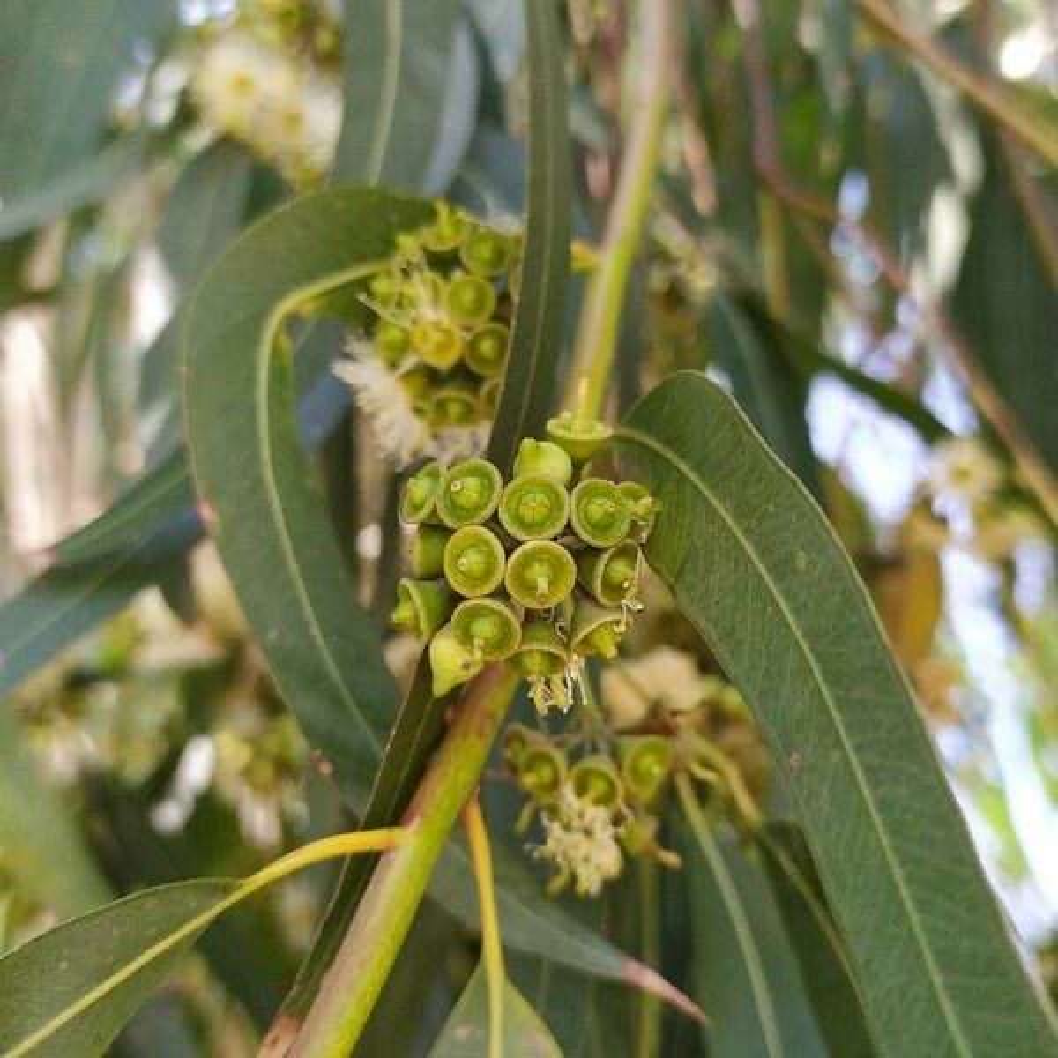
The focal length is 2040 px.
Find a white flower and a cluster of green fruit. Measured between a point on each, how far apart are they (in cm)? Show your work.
White flower: pixel (581, 843), depth: about 24.1 cm
Cluster of green fruit: pixel (521, 566), depth: about 19.5 cm
Offset across the image: about 3.4 cm
Depth offset = 24.1 - 19.5 = 4.6 cm
Straight-line distance = sqrt(offset across the image^2 + depth offset^2) = sqrt(3.4^2 + 4.6^2) = 5.7 cm
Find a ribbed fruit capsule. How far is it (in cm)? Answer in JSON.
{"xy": [535, 506], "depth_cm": 19.6}
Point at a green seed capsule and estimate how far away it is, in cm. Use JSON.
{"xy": [473, 561], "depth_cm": 19.5}
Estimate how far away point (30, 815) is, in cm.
25.5
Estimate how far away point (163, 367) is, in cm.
29.6
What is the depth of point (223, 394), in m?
0.230
